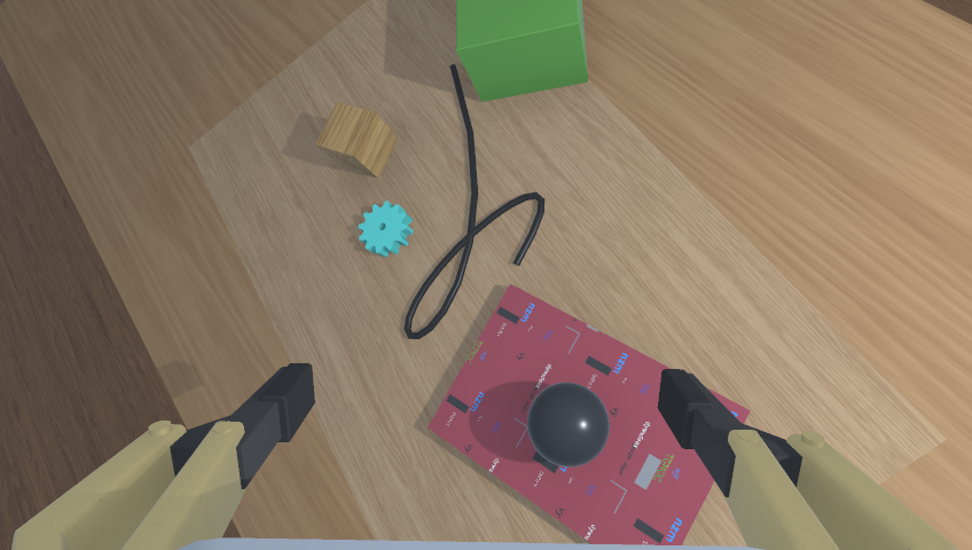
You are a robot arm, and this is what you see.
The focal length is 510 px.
After a 12 cm push forward along its pointing axis, is the end effector still shy of the ball at (x=567, y=424)?
1) No 2) Yes
2)
After a 10 cm push forward along its pointing axis, is the end effector still shy of the box at (x=520, y=45)?
1) No 2) Yes
2)
After a 19 cm push forward along its pointing axis, is the end effector still shy of the cube at (x=357, y=140)?
1) Yes 2) No
1)
After a 50 cm push forward along its pointing axis, is the end effector still shy of the gear at (x=385, y=229)?
1) No 2) Yes
1)
After a 10 cm push forward along its pointing axis, is the end effector still shy of point (x=673, y=207)?
1) Yes 2) No
1)
After a 26 cm push forward along its pointing axis, is the end effector still shy of the book at (x=635, y=456)?
1) Yes 2) No
2)
Which side would I find the cube at (x=357, y=140) on relative to my fingers, left or right?
1) right 2) left
2)
Find the gripper displacement, left-right and up-down in the camera view, that aligns it with the box at (x=520, y=45).
1) 2.6 cm to the right; 14.6 cm down 2) 2.6 cm to the left; 14.6 cm up 3) 2.6 cm to the left; 14.6 cm down 4) 2.6 cm to the right; 14.6 cm up
4)
